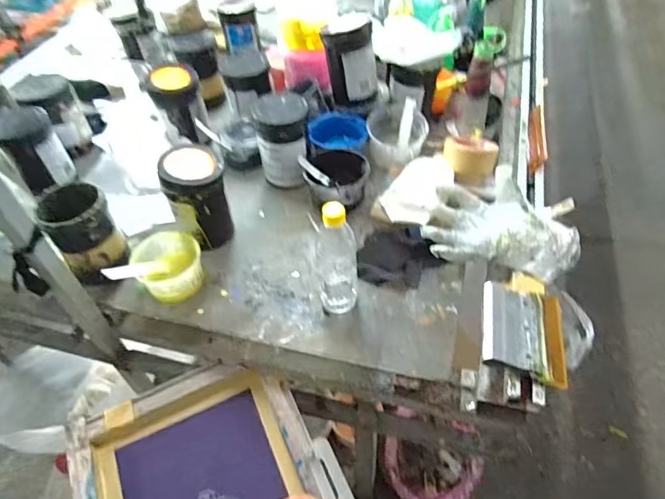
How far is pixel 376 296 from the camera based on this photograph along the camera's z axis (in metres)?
0.832

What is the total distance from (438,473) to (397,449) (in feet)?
0.379

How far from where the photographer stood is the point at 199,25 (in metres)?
1.211

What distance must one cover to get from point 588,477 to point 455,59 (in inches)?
51.09

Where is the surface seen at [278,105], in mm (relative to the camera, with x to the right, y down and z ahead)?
(-107, -286, 948)

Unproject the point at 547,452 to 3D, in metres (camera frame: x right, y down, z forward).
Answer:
(0.685, 0.647, 1.491)

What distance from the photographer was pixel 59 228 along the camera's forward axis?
74.7cm

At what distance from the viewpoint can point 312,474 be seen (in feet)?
2.418

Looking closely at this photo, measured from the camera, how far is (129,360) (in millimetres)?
915

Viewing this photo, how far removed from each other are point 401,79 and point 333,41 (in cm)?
17.9

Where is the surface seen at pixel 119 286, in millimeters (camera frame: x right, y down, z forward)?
(-384, 68, 858)

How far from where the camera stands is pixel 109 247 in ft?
2.755

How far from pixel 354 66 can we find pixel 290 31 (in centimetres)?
18.7

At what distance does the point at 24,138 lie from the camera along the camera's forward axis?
959 millimetres

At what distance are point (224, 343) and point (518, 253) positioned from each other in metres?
0.535

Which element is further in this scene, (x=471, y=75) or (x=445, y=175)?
(x=471, y=75)

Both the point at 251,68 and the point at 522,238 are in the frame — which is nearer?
the point at 522,238

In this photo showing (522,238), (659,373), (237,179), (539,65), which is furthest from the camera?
(659,373)

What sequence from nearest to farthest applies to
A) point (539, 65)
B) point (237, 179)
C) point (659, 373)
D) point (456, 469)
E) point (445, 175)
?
point (445, 175)
point (237, 179)
point (456, 469)
point (539, 65)
point (659, 373)

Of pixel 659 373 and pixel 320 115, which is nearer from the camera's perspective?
pixel 320 115

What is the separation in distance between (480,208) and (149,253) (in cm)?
61.2

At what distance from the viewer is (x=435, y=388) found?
29.62 inches

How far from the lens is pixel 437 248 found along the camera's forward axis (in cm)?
83.0
